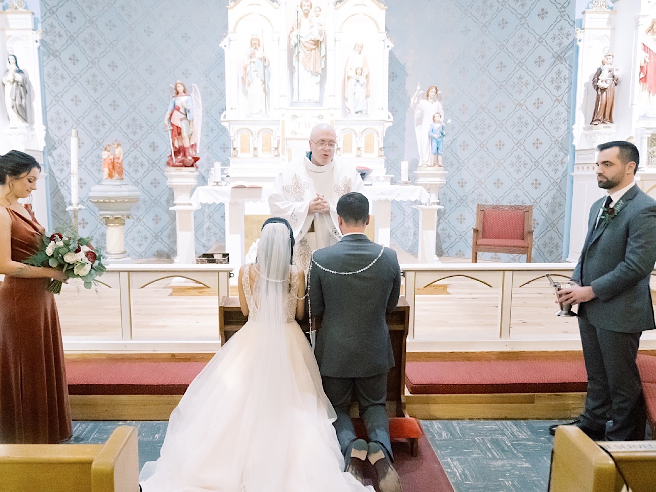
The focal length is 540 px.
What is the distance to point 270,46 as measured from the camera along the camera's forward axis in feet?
27.2

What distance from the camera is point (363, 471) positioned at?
2810 mm

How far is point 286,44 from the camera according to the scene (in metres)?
8.23

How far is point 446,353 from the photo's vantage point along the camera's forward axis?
424cm

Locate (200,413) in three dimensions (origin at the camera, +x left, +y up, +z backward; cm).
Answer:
(63, -83, -264)

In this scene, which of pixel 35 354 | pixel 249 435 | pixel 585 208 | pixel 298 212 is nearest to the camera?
pixel 249 435

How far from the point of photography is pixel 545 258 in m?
9.52

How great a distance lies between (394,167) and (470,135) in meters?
1.39

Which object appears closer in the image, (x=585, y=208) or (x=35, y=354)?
(x=35, y=354)

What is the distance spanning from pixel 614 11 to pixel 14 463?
33.0 ft

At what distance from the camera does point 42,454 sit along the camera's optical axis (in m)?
1.43

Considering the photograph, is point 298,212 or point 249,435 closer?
point 249,435

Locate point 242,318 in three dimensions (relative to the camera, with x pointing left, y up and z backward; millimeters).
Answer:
(515, -435, -3234)

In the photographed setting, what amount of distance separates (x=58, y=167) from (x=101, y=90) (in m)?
1.51

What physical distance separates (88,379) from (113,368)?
22 centimetres

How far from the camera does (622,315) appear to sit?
9.81 ft

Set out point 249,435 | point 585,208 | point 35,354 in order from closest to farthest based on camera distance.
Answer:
point 249,435 < point 35,354 < point 585,208

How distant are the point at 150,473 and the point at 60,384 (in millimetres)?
926

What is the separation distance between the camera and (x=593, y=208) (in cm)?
328

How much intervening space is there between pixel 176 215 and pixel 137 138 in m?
1.76

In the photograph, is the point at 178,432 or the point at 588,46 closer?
the point at 178,432

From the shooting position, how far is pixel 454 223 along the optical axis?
966 cm

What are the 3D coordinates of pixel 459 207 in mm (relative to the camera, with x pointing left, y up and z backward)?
(-2311, 676, -9581)
